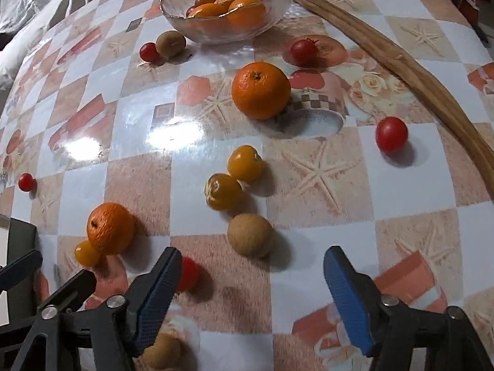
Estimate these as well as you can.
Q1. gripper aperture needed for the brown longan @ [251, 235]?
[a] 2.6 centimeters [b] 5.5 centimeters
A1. a

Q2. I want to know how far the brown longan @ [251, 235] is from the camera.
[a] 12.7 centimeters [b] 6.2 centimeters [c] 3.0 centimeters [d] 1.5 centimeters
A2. a

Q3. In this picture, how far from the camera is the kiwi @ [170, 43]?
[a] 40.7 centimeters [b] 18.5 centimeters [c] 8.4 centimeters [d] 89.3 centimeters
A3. b

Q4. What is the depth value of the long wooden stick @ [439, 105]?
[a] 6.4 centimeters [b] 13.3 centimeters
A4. b

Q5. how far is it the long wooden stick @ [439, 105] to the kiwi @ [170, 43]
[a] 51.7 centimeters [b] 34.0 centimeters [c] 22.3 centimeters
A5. c

